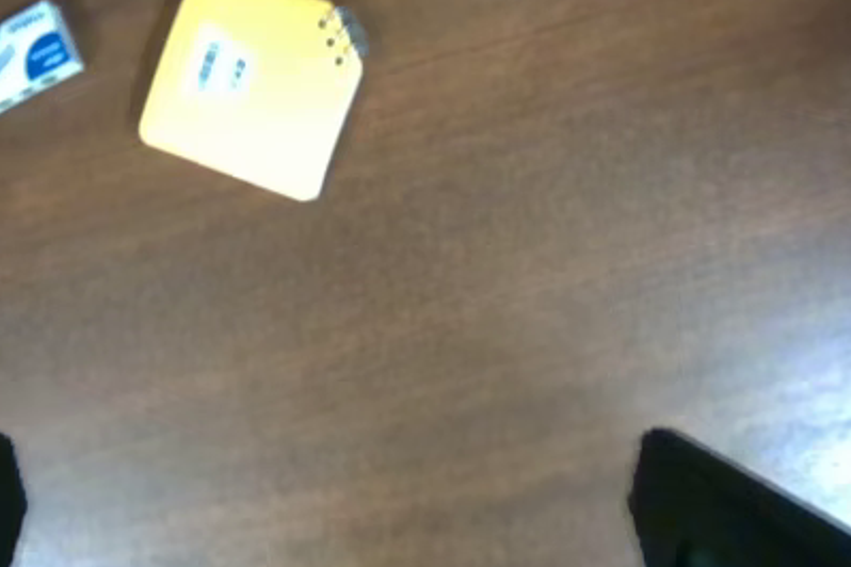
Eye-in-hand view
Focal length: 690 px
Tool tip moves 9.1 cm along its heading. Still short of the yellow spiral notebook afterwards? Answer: Yes.
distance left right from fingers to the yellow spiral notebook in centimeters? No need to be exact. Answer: Left: 3 cm.
